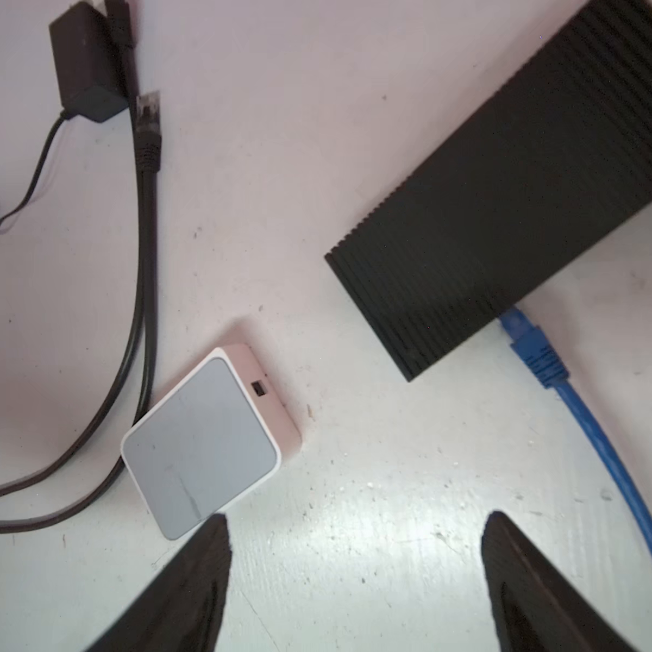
<question>Of the blue plug at (529,344) or the black adapter at (81,61), which one would someone be wrong to call the one on the left in this photo?</question>
<answer>the blue plug</answer>
<question>Between the black adapter at (81,61) and the switch at (544,186), which has the smaller pixel column number, counting from the image's left edge: the switch at (544,186) or the black adapter at (81,61)?</question>
<answer>the black adapter</answer>
<question>Gripper's trailing side when heading for the blue plug at (529,344), camera view: left or right?</question>
<answer>left</answer>
<question>To bring the camera into contact with one of the black adapter at (81,61) or the switch at (544,186), which needs more travel?</question>
<answer>the black adapter</answer>
<question>In normalised coordinates running from -1 at the right edge to +1 at the left edge, is the switch at (544,186)'s horizontal coordinate positive or negative?</question>
<answer>negative</answer>
